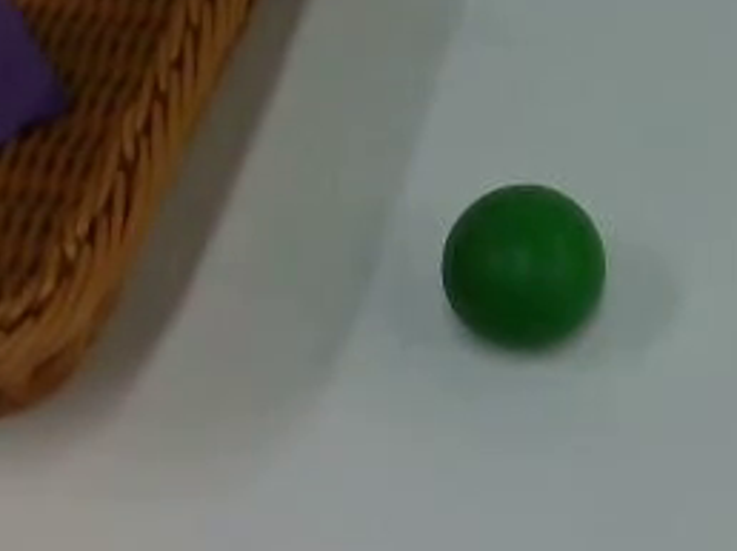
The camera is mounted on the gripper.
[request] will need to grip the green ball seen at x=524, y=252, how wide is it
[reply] 42 mm
